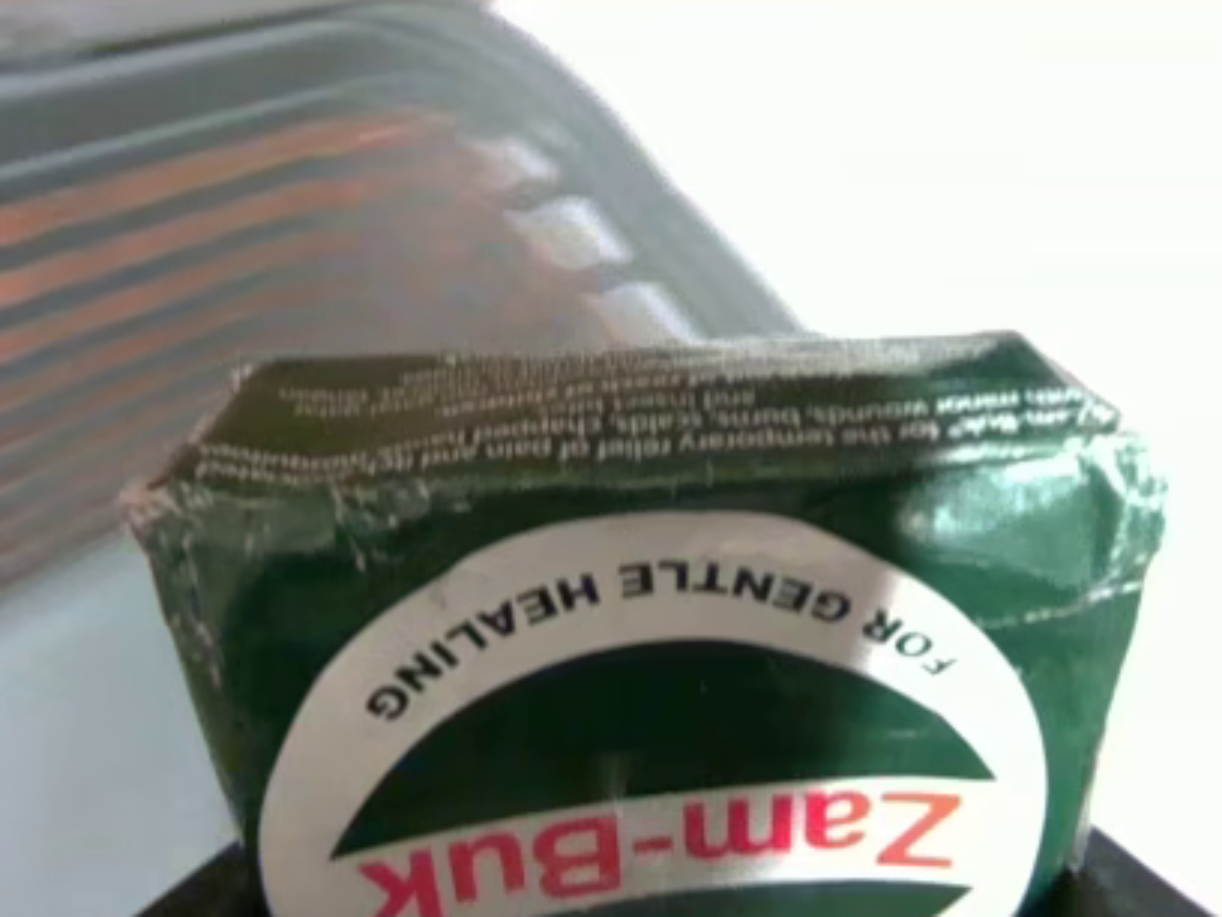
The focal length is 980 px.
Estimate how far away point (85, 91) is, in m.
0.204
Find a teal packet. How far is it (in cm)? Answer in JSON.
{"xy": [651, 618], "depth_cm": 6.3}
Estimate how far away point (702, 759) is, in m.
0.067
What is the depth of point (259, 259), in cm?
30.5
